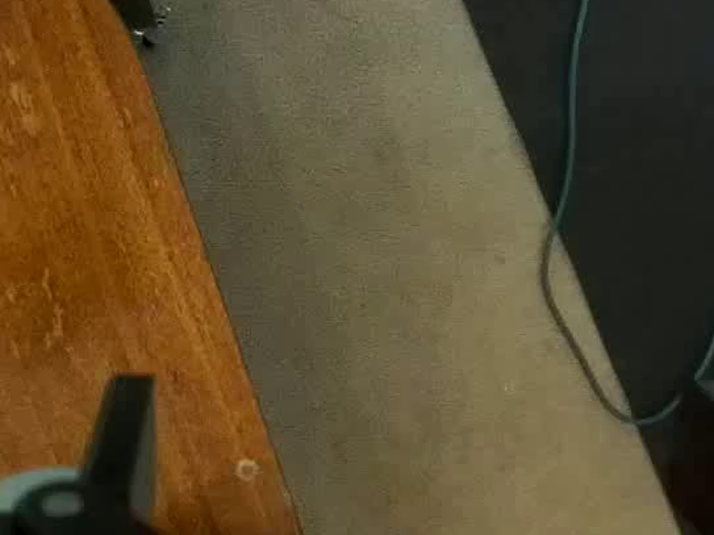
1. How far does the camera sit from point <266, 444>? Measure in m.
0.657 meters from the camera.
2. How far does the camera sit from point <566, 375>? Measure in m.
1.741 meters from the camera.
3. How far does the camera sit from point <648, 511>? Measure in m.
1.801 meters from the camera.
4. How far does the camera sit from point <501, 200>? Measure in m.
1.690 meters from the camera.
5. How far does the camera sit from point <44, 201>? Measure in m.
0.600 meters from the camera.
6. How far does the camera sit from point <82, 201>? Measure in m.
0.608 meters from the camera.
